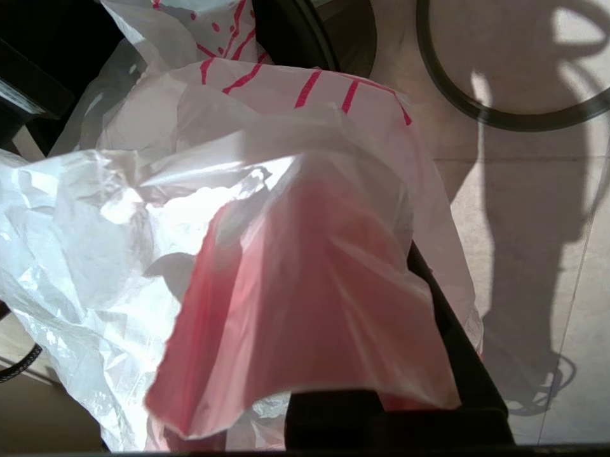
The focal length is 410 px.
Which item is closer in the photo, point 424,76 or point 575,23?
point 575,23

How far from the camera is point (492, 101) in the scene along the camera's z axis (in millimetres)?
465

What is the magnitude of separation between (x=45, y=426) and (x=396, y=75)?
1.387 m

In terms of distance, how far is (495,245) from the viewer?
22.38 inches

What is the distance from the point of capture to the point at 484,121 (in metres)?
0.480

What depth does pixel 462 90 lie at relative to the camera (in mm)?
471

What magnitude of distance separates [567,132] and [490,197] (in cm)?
11.8

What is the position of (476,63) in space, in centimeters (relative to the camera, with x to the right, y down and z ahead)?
(19.2, -18.6, 45.0)

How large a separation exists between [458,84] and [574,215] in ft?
0.751

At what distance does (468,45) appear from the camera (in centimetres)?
44.3

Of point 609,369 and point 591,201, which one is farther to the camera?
point 609,369

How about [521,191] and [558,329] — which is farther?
[558,329]

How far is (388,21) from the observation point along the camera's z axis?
46.0cm

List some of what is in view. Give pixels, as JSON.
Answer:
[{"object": "red hem", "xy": [308, 286]}, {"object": "grey ring", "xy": [562, 117]}]

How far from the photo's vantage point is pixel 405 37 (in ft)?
1.519

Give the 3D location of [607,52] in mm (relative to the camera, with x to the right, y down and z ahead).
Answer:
(310, -180, 399)

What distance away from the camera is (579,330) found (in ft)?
1.961

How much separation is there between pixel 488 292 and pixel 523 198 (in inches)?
6.69
